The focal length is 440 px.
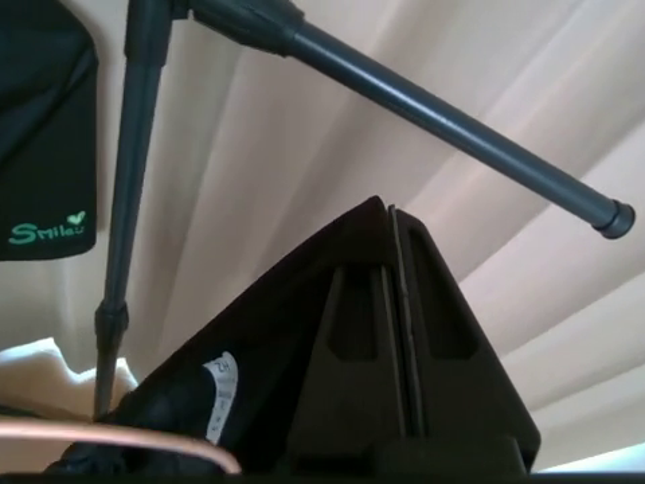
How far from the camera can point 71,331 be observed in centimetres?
96.9

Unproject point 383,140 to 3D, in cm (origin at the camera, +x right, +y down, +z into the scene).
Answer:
(7.2, -11.8, 50.7)

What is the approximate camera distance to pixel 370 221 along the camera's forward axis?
0.11 m

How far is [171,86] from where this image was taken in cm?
51.3

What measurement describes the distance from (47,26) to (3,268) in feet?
2.00

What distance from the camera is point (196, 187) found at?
57.8cm

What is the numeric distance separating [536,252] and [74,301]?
0.83 meters

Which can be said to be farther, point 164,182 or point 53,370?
point 53,370

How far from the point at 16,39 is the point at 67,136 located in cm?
12.1

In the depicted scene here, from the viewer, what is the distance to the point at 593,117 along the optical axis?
421 millimetres

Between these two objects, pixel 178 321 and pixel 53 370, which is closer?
pixel 178 321

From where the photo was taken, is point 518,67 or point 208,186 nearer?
point 518,67

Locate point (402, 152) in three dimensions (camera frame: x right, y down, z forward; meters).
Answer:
(0.094, -0.104, 0.505)

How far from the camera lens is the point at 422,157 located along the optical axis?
19.56 inches

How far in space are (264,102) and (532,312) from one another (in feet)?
1.64

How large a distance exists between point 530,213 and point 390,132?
0.20m

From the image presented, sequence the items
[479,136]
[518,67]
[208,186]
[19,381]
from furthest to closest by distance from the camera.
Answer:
[19,381] > [208,186] > [518,67] > [479,136]

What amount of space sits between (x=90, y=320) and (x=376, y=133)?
2.497ft

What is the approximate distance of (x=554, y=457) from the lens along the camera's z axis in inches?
40.54

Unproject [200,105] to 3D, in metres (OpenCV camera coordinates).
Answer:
(-0.138, -0.156, 0.508)

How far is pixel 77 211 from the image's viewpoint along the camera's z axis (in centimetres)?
59.0

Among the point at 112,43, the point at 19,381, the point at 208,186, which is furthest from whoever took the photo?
the point at 19,381

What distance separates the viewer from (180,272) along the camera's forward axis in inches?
27.87
